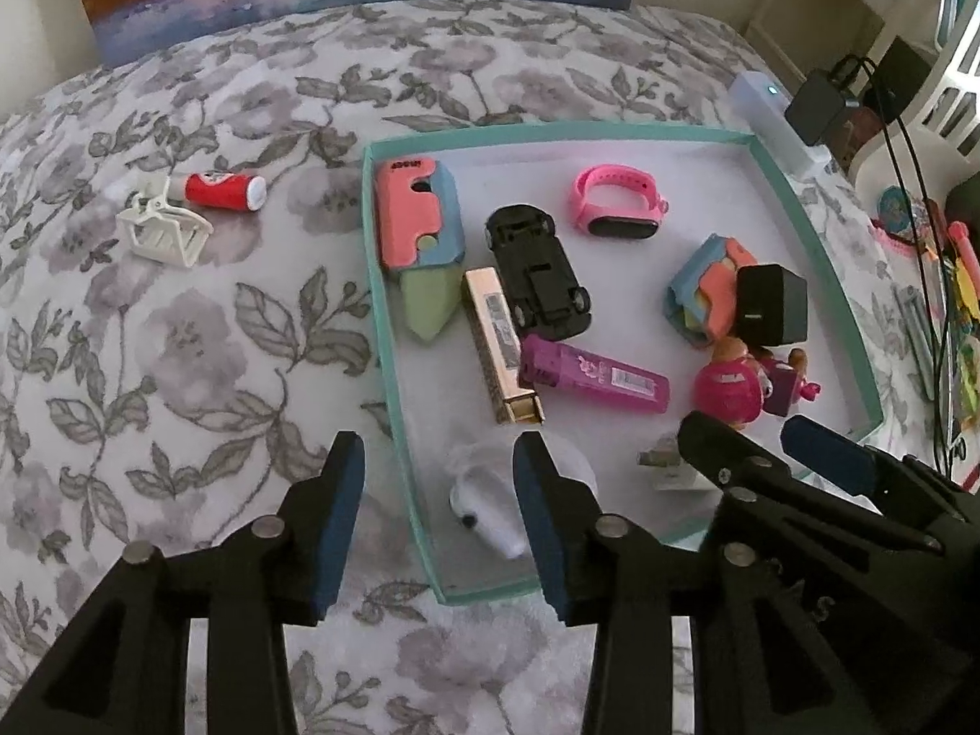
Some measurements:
If I put my fingers on the left side of the white hair clip, from the camera's view, are they between the white hair clip and the magenta tube at pixel 593,374?
[a] yes
[b] no
[b]

If the camera image is displayed rotated a half-turn, which side, left or right, would the white hair clip be on relative to the black toy car?
[a] right
[b] left
[a]

If I'm facing the camera, should I look to my left or right of the red-and-white tube at pixel 223,190 to find the black toy car?
[a] left
[b] right
[a]

Which is horizontally closer to the left edge of the image, the red-and-white tube at pixel 223,190 or the magenta tube at pixel 593,374?
[a] the magenta tube
[b] the red-and-white tube
[b]

